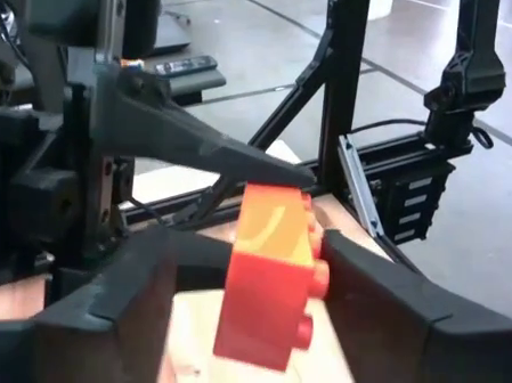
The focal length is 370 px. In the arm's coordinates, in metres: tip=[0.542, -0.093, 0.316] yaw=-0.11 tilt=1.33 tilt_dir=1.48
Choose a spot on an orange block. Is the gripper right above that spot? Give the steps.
Orange block: pixel (277, 276)
Going straight down, the gripper lands at: (248, 245)
Offset right in the image: about 0.006 m
Offset up in the image: about -0.023 m
Image right, in the arm's axes = (cos(yaw), sin(yaw)) = (cos(-0.11), sin(-0.11)) = (0.994, -0.110)
Image up, in the arm's axes = (-sin(yaw), cos(yaw)) = (0.110, 0.994)
Move = offset right * image right + offset up * image up = 0.006 * (0.994, -0.110) + (-0.023) * (0.110, 0.994) = (0.003, -0.024) m
Target = tip + move = (0.542, -0.093) + (0.003, -0.024) = (0.545, -0.117) m
Length of the move = sqrt(0.003^2 + (-0.024)^2) = 0.024 m
Lined up (within 0.02 m)? 0.024 >= 0.02, so no
